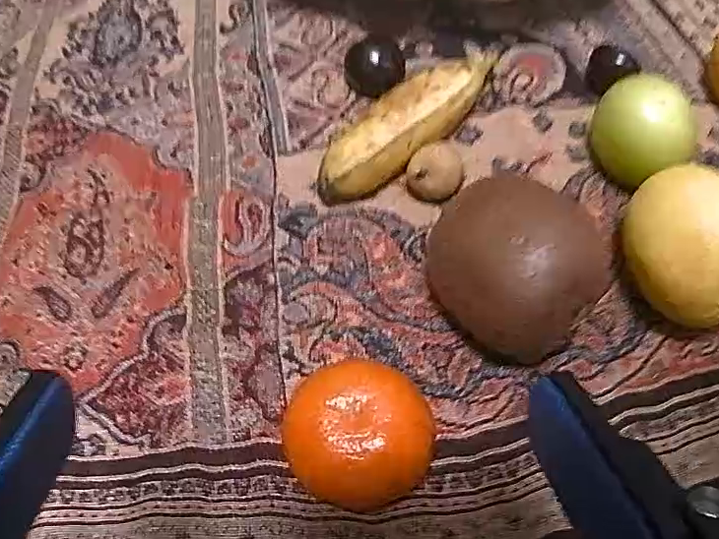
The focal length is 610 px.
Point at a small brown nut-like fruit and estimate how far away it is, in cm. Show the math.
Position in the image: (434, 169)
Endpoints: (434, 143), (434, 204)
Size in the image = 204 - 143 = 61 px
True size ≈ 2.4 cm
Depth = focal length * true size / size in the image = 610 * 2.4 / 61 = 24.0 cm
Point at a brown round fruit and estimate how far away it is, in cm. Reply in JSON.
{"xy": [516, 266], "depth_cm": 17.6}
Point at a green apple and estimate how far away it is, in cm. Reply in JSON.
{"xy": [644, 130], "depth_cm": 21.3}
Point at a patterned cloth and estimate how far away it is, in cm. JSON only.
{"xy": [112, 231], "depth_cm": 24.9}
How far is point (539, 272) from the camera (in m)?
0.17
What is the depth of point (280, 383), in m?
0.21
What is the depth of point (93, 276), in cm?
23.8
